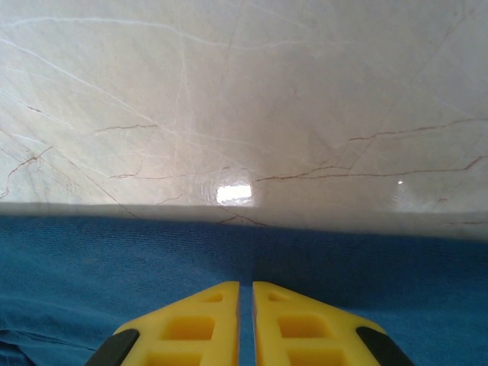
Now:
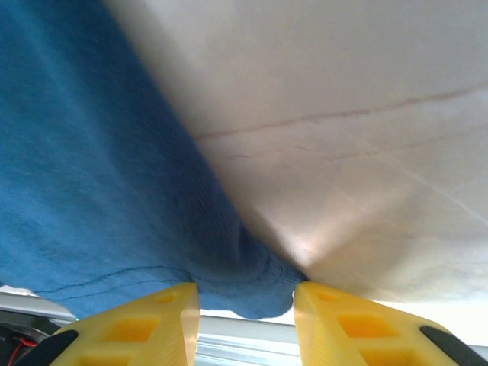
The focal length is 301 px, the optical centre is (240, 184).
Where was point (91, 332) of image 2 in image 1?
on the gripper
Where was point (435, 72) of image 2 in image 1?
out of view
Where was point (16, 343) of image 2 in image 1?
out of view
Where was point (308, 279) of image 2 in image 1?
on the gripper
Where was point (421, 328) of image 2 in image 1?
on the gripper
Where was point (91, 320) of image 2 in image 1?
on the gripper
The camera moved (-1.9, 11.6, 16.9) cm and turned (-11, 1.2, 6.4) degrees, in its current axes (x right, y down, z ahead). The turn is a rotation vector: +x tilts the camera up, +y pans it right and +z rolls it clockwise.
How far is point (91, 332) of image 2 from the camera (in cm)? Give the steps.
Same point in image 1: it moves with the camera, so can't triangulate
Estimated depth ≈ 6.3 cm
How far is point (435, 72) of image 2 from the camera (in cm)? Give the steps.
Same point in image 1: out of view, so can't triangulate
Estimated depth ≈ 4.0 cm
